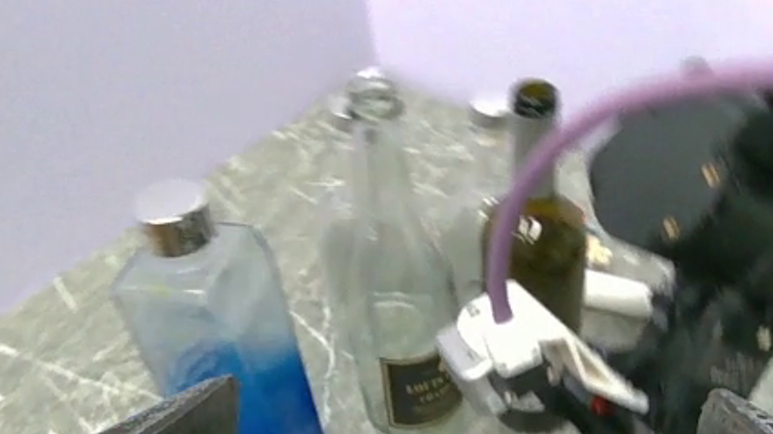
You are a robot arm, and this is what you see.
To be level with the dark labelled bottle near (547, 270), the gripper must still advance two hundred sixty-six millimetres.
The dark labelled bottle near (547, 270) lies to the gripper's right.
